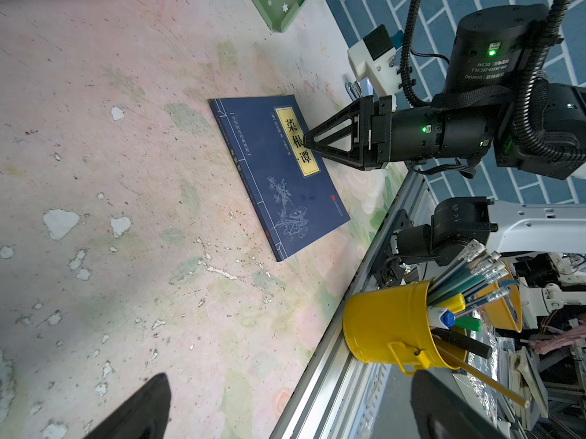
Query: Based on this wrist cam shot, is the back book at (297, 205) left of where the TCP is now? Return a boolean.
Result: False
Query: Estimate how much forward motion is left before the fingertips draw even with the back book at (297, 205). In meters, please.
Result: The gripper's remaining advance to be level with the back book at (297, 205) is 0.25 meters.
